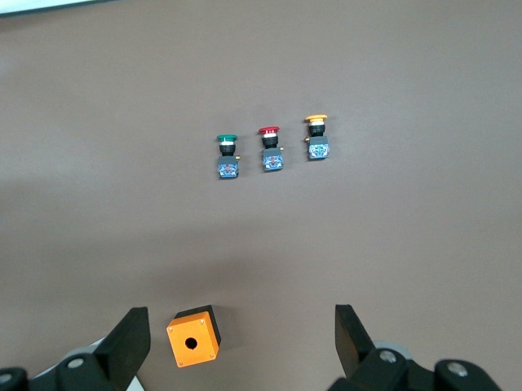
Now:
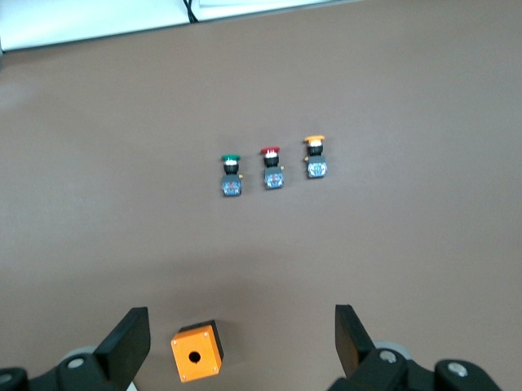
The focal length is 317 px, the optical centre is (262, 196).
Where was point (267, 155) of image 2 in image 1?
[265, 135]
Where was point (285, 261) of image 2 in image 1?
[283, 246]
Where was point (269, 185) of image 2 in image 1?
[268, 167]
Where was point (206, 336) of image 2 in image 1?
[203, 323]
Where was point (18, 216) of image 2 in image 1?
[4, 199]
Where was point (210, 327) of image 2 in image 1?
[206, 313]
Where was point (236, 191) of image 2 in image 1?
[233, 174]
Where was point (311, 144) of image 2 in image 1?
[312, 123]
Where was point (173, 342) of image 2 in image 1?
[169, 328]
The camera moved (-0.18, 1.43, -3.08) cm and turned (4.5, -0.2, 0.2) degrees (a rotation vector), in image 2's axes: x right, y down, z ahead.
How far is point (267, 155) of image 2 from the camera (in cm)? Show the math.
In image 1: (265, 135)
Lens distortion: small
Without the rotation = (265, 135) rotated by (-4.5, 0.2, -0.2) degrees = (266, 160)
Parallax in y = 160 − 155 = 5 px, too small to triangulate
Depth by eye ≈ 60.2 cm
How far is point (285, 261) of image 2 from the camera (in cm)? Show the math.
In image 1: (283, 246)
Lens distortion: small
Without the rotation = (283, 246) rotated by (-4.5, 0.2, -0.2) degrees = (285, 272)
Parallax in y = 272 − 261 = 11 px
Pixels from centre = 272 − 196 = 76 px
Depth = (focal length × move down − pixels from centre × move ahead) / parallax = (317 × 1.43 − 76 × (-3.08)) / 11 = (453.31 − (-234.08)) / 11 = 687.39 / 11 = 62.5 cm
